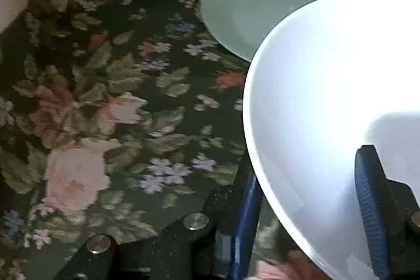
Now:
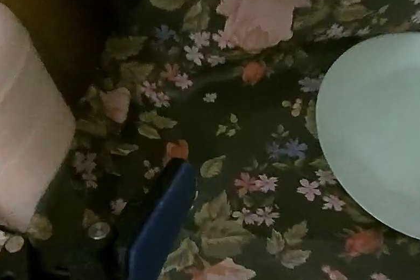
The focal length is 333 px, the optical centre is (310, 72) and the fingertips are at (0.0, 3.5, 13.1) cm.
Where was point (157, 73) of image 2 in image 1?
out of view
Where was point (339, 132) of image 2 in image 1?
[218, 14]
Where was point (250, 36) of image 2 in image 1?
out of view
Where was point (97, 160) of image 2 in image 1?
[41, 28]
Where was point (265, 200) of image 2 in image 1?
[159, 56]
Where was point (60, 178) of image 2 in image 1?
[14, 25]
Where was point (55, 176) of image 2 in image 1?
[11, 22]
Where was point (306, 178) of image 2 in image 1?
[191, 44]
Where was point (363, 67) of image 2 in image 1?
out of view
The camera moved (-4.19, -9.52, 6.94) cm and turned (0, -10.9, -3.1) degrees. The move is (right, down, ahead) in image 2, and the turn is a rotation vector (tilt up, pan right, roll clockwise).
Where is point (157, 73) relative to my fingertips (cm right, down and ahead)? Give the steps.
Match in image 1: out of view, so can't triangulate
Depth: about 23.3 cm
Right of the camera: about -11.6 cm
Down from the camera: about 0.1 cm
Offset = (right, down, depth) - fingertips = (-11.6, 0.1, 23.3) - (0.0, 3.5, 13.1) = (-11.6, -3.4, 10.2) cm
Between the fingers? no
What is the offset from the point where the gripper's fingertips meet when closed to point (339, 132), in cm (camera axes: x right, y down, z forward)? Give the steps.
Match in image 1: (218, 14)
Lens distortion: small
Corrected for the turn = (218, 14) rotated by (0, 10.9, 3.1) degrees = (287, 13)
Disparity in y = 13 - 132 = -119 px
Pixels from centre = 13 - 72 = -59 px
Depth = (focal length * move down - pixels from centre * move ahead) / disparity = (333 * (-9.52) - (-59) * 6.94) / (-119) = (-3170.16 - (-409.46)) / (-119) = -2760.7 / (-119) = 23.2 cm
Right of the camera = (x - centre x) * depth / focal length = (339 - 310) * 23.2 / 333 = 2.0 cm
Down from the camera = (y - centre y) * depth / focal length = (132 - 72) * 23.2 / 333 = 4.2 cm
Offset = (right, down, depth) - fingertips = (2.0, 4.2, 23.2) - (0.0, 3.5, 13.1) = (2.0, 0.7, 10.1) cm
Between the fingers? no
